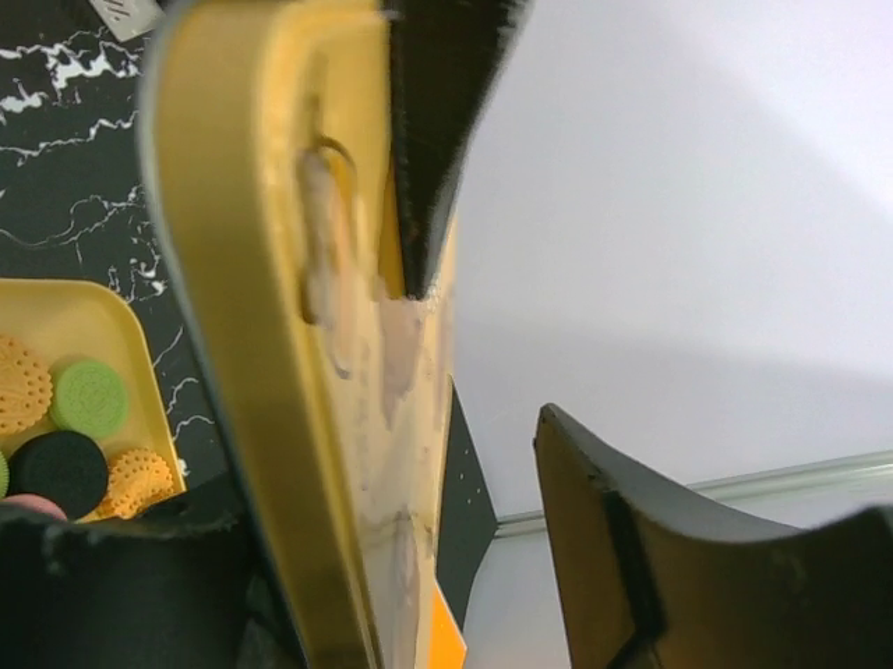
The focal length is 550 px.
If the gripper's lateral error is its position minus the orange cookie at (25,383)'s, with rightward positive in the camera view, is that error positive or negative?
positive
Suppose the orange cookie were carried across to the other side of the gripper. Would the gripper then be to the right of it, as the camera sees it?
no
